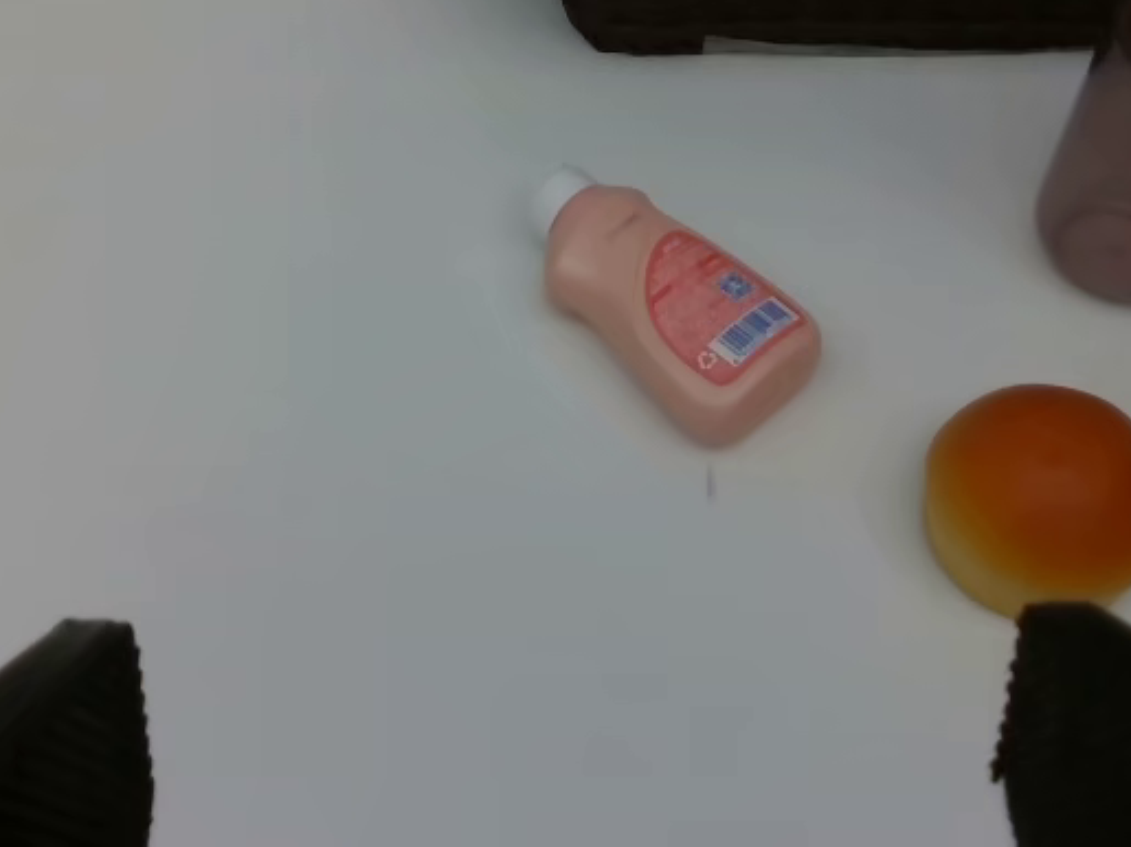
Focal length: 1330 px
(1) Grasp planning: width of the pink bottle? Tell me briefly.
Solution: Approximately 4.7 centimetres.
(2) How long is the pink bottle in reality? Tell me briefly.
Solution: I'd put the pink bottle at 11.1 centimetres.
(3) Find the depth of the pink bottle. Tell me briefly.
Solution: 41.8 centimetres or so.
